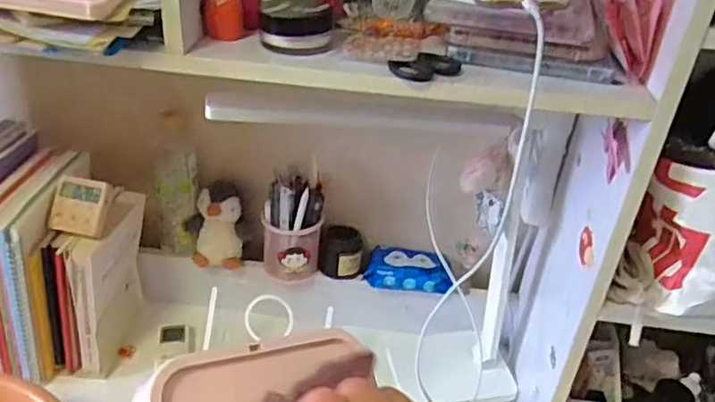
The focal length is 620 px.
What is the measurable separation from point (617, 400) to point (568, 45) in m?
0.476

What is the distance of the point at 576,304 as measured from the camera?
652mm

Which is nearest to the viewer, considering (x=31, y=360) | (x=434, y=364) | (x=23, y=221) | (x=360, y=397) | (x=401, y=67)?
(x=360, y=397)

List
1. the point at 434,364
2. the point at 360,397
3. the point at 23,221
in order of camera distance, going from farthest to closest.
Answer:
the point at 434,364 → the point at 23,221 → the point at 360,397

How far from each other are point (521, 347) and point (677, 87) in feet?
1.593

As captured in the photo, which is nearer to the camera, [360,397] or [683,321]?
[360,397]

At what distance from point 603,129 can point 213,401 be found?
48.1 cm

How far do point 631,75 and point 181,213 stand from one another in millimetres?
617

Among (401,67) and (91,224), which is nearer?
(401,67)

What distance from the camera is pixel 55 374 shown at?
834 millimetres

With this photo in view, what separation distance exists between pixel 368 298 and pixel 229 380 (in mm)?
622

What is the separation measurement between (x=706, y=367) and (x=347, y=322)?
0.483 m

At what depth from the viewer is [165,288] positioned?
0.948 m

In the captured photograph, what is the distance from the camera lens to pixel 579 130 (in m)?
0.715

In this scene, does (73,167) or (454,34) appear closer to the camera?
(454,34)

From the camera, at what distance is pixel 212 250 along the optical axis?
901 mm

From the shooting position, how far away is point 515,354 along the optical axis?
902 mm

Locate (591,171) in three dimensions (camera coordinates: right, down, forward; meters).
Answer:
(0.245, -0.031, 0.647)

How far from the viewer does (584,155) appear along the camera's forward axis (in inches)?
26.61

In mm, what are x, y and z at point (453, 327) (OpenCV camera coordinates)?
(140, 184, 900)

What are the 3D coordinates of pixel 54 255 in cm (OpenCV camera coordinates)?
(-36.6, 6.6, 74.6)

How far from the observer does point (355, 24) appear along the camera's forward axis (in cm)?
61.3

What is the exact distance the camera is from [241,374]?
0.310 metres
